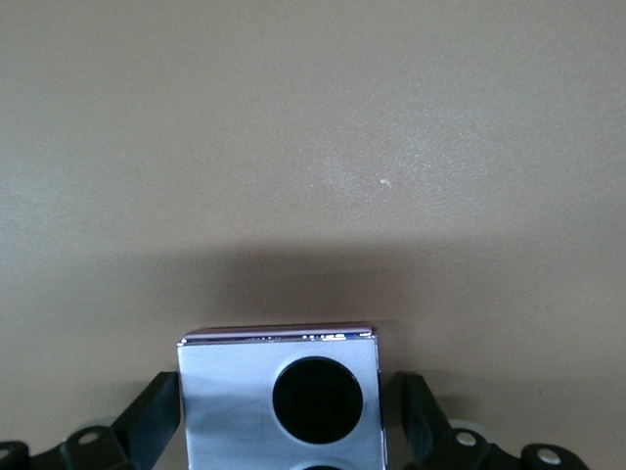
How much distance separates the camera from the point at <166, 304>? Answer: Approximately 15.3 cm.
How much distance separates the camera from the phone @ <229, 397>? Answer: Approximately 13.8 cm.
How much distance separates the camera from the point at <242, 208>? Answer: Approximately 14.9 cm.
